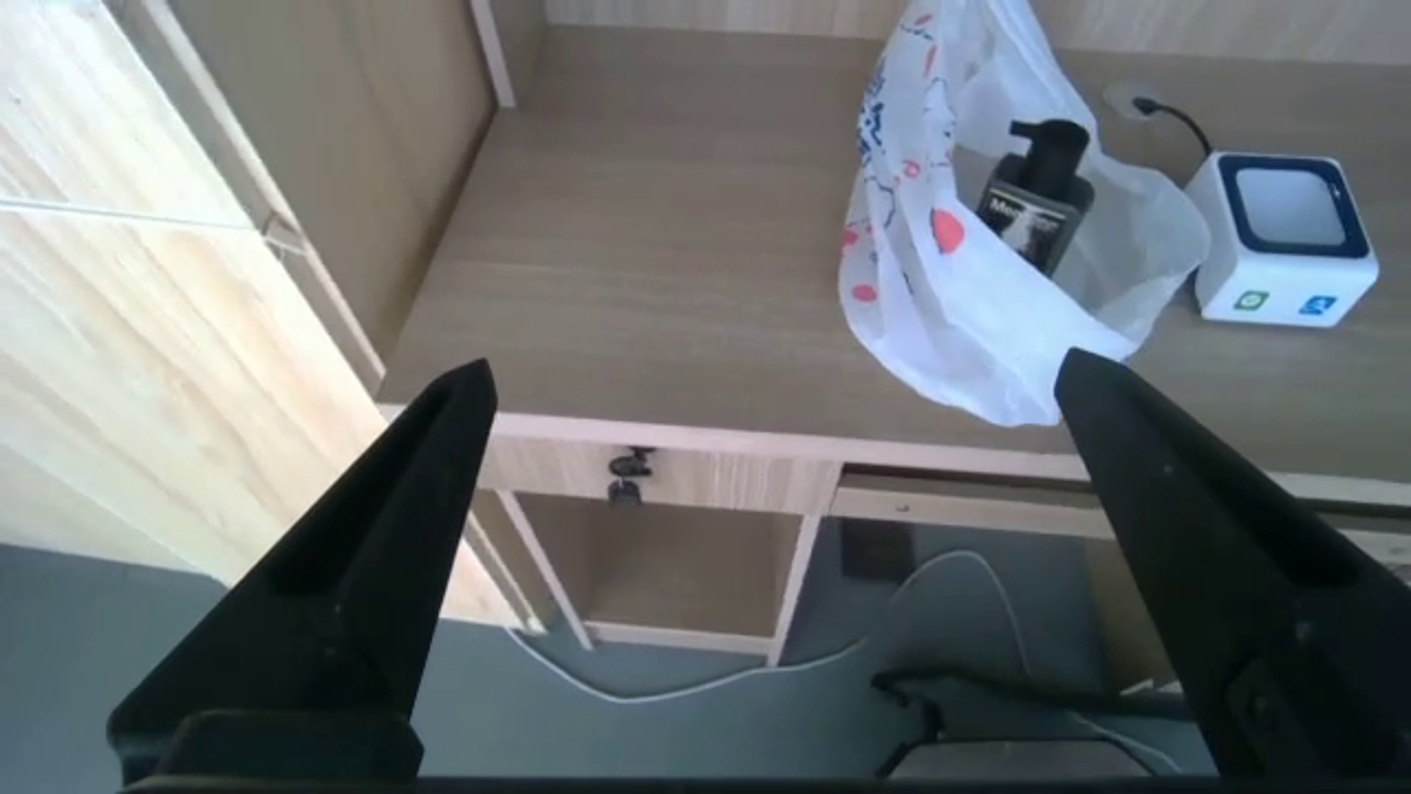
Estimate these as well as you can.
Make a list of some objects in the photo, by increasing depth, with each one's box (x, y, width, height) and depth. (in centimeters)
black pump bottle: [977, 119, 117, 157]; 44.3 cm
white plastic bag: [840, 0, 368, 426]; 45.4 cm
white cube device: [1186, 152, 192, 174]; 47.6 cm

